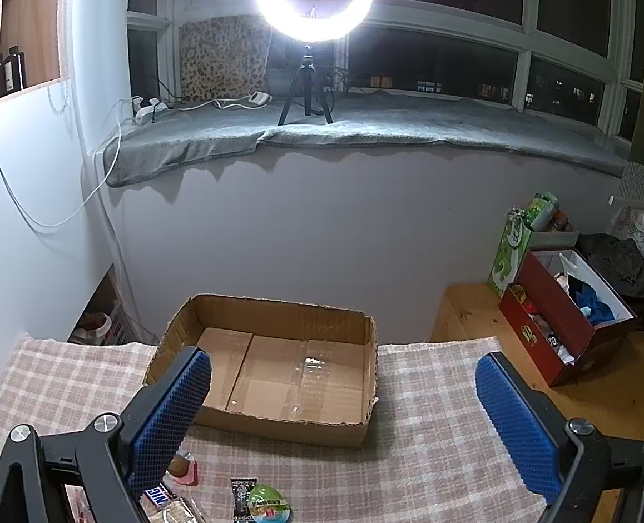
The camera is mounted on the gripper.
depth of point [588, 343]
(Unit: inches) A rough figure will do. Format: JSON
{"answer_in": 22}
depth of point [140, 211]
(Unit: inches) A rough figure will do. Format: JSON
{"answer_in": 31}
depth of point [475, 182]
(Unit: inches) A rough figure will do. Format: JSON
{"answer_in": 31}
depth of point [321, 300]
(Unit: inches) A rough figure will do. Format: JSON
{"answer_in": 38}
